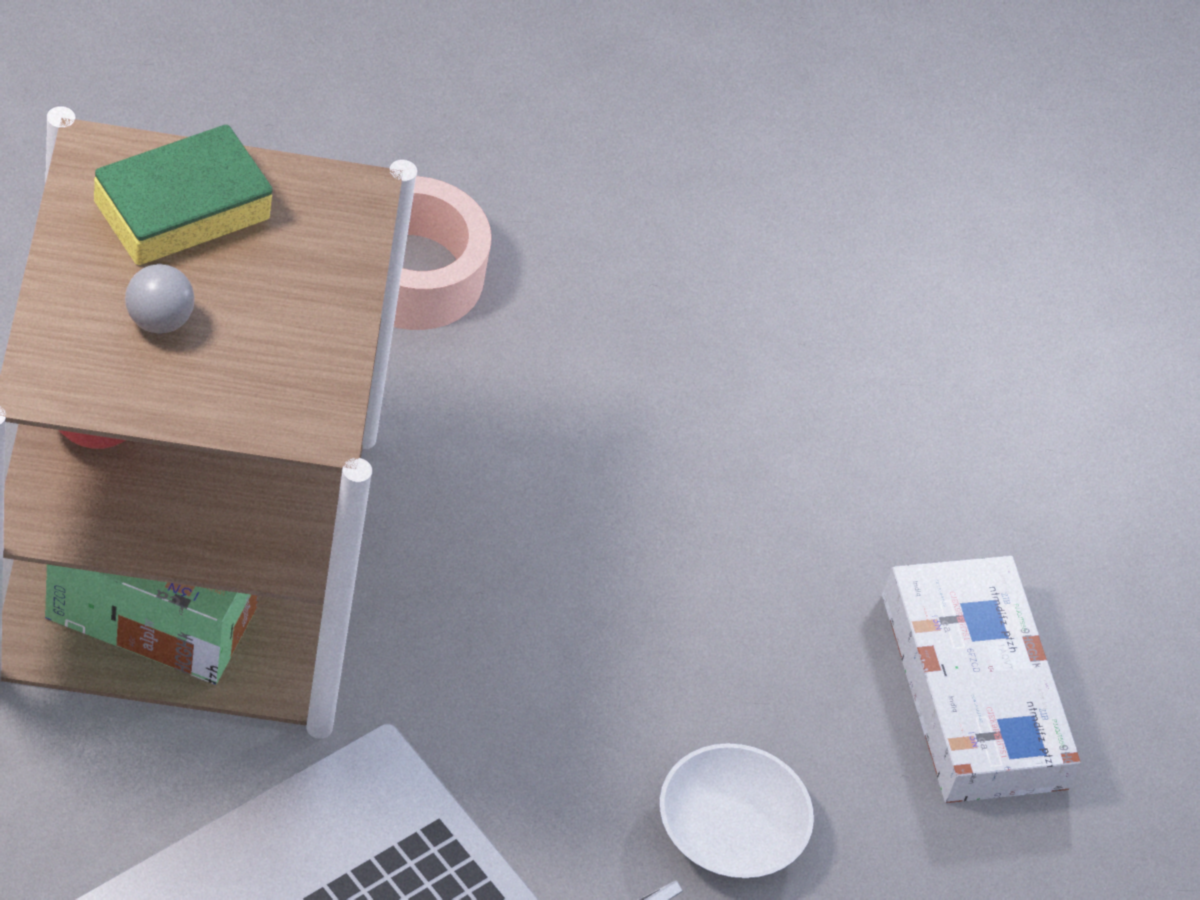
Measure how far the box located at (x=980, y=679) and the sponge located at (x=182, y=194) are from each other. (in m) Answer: 0.65
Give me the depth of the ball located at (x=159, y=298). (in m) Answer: 2.21
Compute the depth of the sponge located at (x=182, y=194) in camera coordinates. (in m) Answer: 2.27
